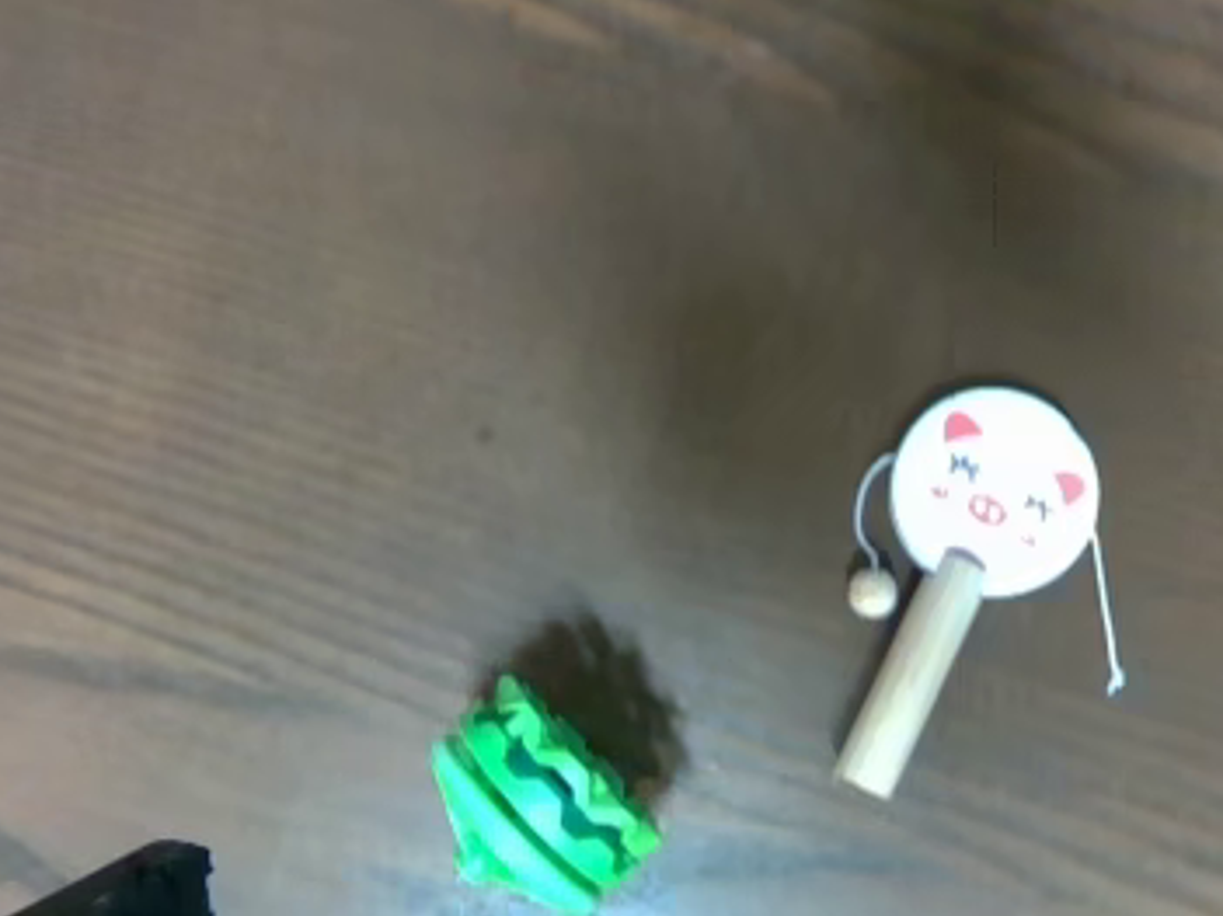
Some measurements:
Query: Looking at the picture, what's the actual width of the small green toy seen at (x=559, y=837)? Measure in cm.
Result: That'd be about 4.6 cm.
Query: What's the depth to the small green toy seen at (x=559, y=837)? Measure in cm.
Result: Approximately 22.8 cm.
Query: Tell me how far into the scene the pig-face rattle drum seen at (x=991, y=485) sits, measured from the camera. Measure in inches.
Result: It's about 10.8 in away.
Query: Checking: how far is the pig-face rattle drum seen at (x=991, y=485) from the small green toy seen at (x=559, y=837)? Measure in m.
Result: Somewhere around 0.129 m.
